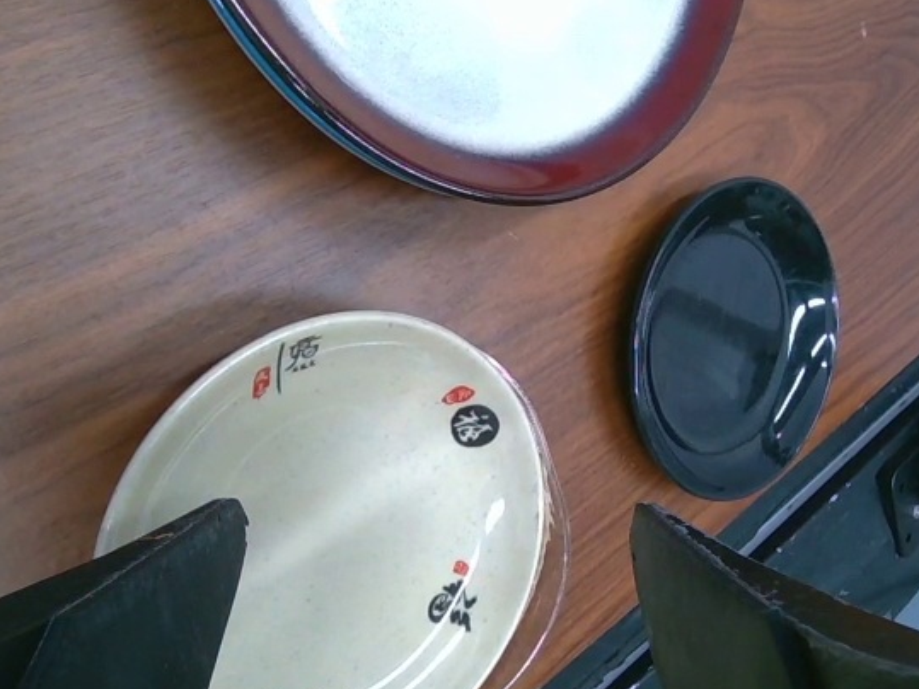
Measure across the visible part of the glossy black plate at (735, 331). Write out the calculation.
Real span ≈ 14.8 cm
Edge pixels: (706, 499), (760, 179)
Span in the image = √((760 - 706)² + (499 - 179)²) = 325 px
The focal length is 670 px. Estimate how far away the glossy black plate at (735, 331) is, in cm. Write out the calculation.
Depth = focal length · real span / span in the image = 670 · 14.8 / 325 = 30.5 cm
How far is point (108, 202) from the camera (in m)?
0.183
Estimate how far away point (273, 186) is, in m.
0.206
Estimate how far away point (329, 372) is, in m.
0.199
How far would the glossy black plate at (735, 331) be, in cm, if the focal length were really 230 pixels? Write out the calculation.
Depth = focal length · real span / span in the image = 230 · 14.8 / 325 = 10.5 cm
